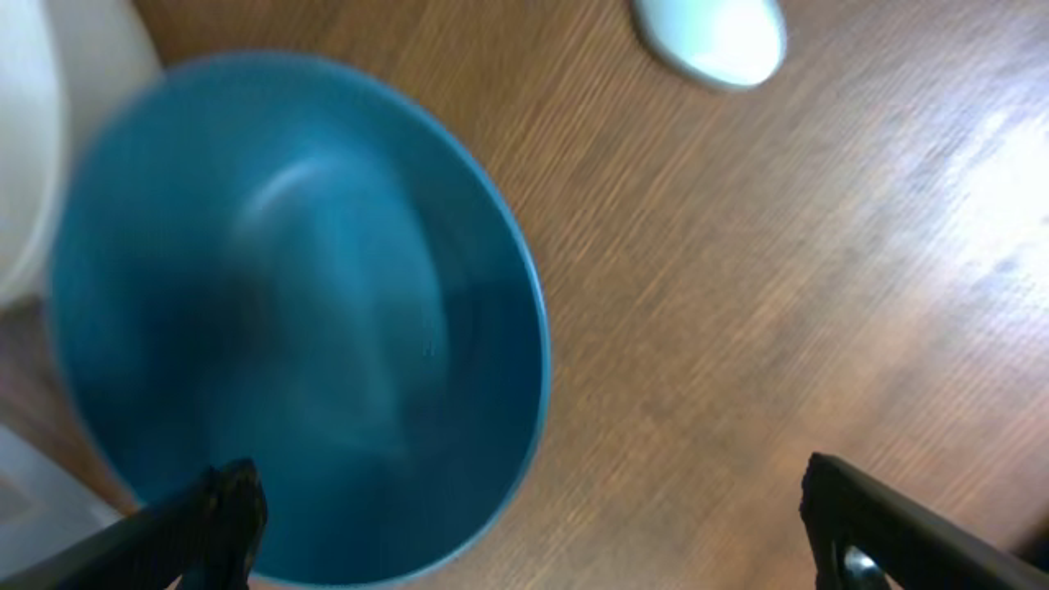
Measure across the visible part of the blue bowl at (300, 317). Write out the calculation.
Real span: about 15.6 cm
Edges: (212, 464), (429, 117)
Apparent span = sqrt((429 - 212)^2 + (464 - 117)^2) = 409 px
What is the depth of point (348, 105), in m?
0.181
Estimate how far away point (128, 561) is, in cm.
6.7
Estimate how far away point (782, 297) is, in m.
0.192
